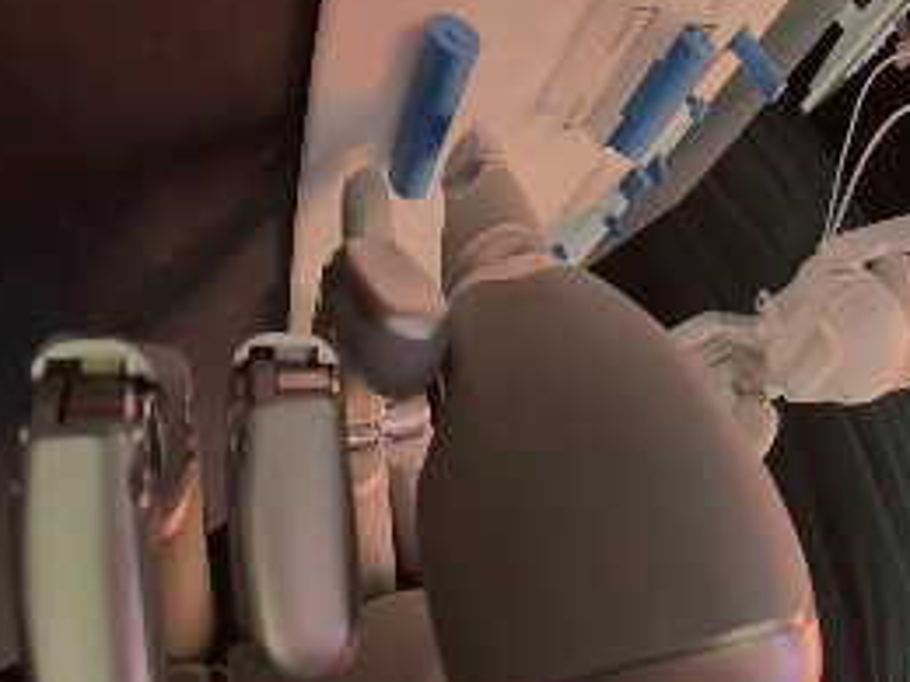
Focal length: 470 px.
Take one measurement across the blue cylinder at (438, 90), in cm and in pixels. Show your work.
Real size ~ 4.9 cm
Edges: (406, 199), (460, 18)
Size in pixels = sqrt((460 - 406)**2 + (199 - 18)**2) = 189 px
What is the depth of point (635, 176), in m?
0.35
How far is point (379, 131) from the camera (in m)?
0.14
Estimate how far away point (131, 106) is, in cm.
8.0
